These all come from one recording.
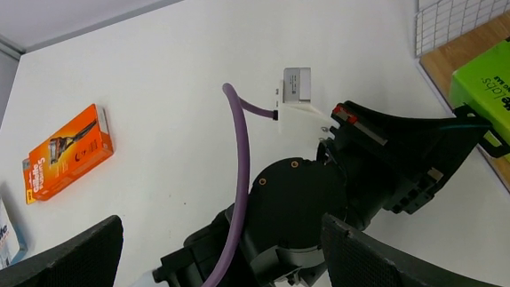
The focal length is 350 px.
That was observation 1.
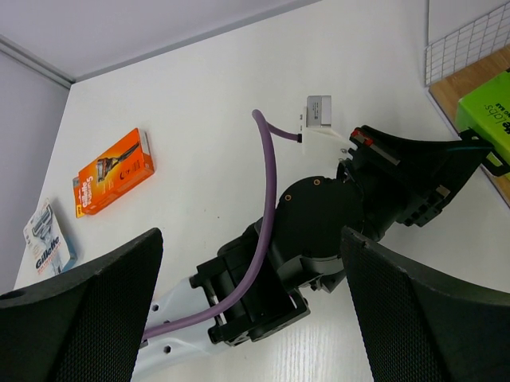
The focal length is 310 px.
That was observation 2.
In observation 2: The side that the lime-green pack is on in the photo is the right.
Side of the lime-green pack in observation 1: right.
